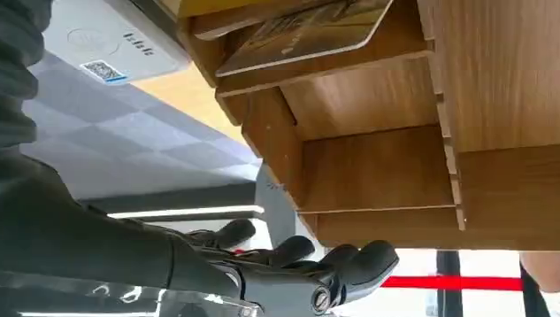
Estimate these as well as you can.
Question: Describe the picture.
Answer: A black robotic hand reaches near a brown organizer with a card in it, with a white device beside it and a checkered floor behind.

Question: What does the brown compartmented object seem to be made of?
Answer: Wood

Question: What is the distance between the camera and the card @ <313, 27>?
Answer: ~4.9 inches.

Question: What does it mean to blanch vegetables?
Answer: Boil briefly, then cool in ice water

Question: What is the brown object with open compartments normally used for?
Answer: It is normally used for storing and sorting small items.

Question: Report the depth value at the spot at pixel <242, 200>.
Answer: ~142.2 inches.

